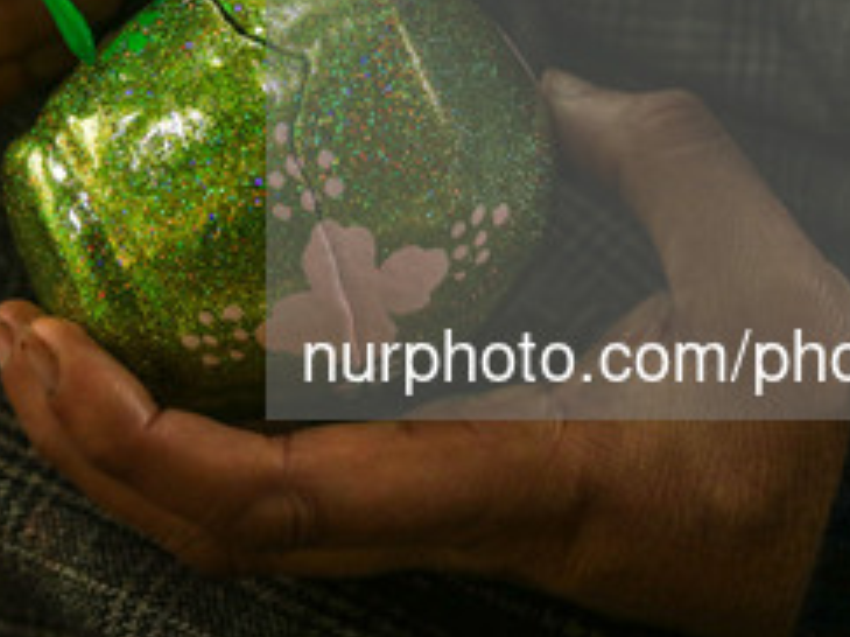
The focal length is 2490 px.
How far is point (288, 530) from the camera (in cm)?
39.0
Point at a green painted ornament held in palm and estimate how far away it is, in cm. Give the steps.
Position in the image: (285, 169)
Edge pixels: (26, 253), (536, 92)
Size in the image = √((536 − 26)² + (253 − 92)²) = 535 px
Real size ≈ 8.5 cm
Depth = focal length × real size ÷ size in the image = 2490 × 8.5 ÷ 535 = 39.6 cm
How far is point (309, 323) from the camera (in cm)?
39.5
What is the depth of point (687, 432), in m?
0.409
